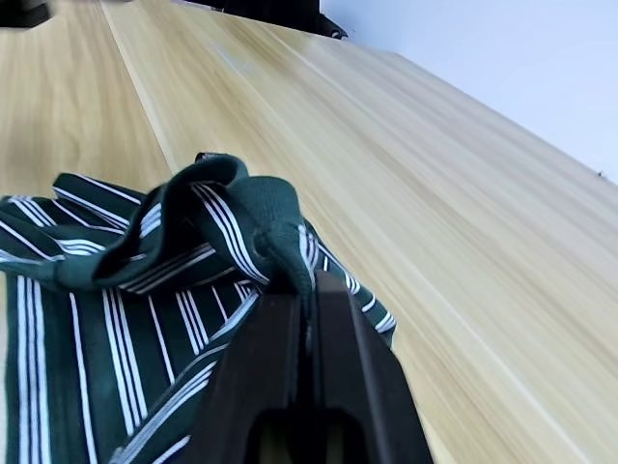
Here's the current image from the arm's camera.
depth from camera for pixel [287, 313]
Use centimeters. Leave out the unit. 7.0
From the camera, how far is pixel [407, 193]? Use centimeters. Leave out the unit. 34.9
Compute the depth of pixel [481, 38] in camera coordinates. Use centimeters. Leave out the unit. 72.5
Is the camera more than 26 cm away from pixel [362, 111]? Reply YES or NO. YES
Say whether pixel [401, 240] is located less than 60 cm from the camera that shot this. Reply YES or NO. YES
